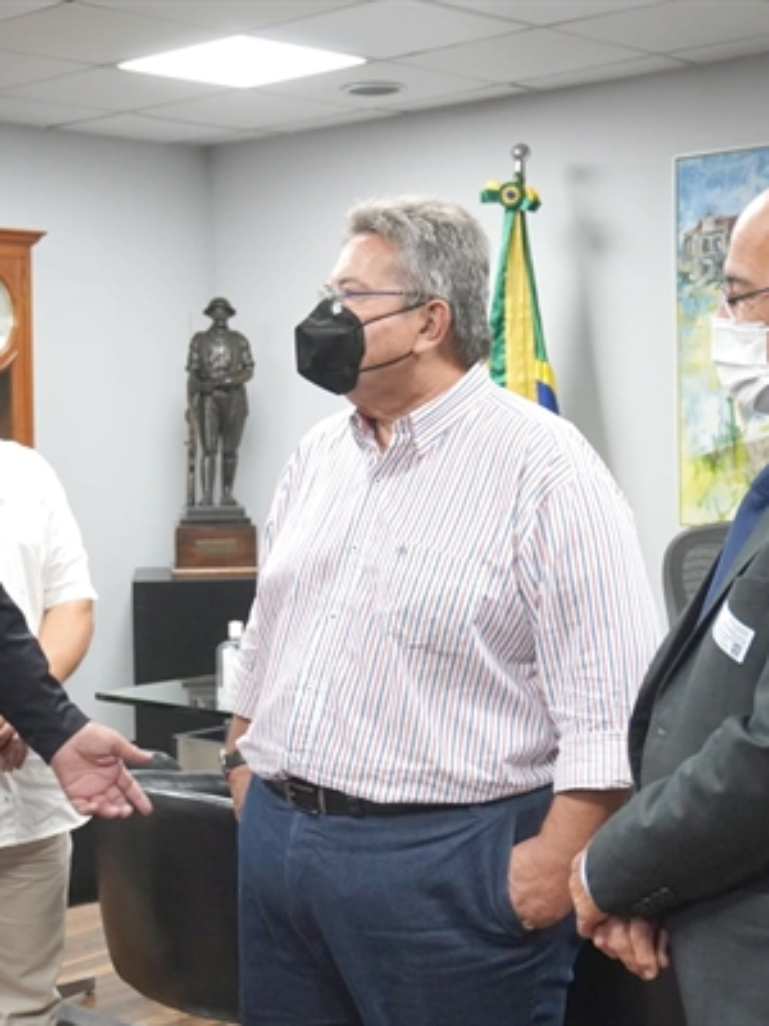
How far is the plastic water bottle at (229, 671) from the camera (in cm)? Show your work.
Edges: (234, 619), (221, 711)
Real size ≈ 21.6 cm
Size in pixels = sqrt((234 - 221)^2 + (711 - 619)^2) = 93 px
Focal length ≈ 1690 px
Distance = focal length * real size / size in pixels = 1690 * 21.6 / 93 = 392.5 cm
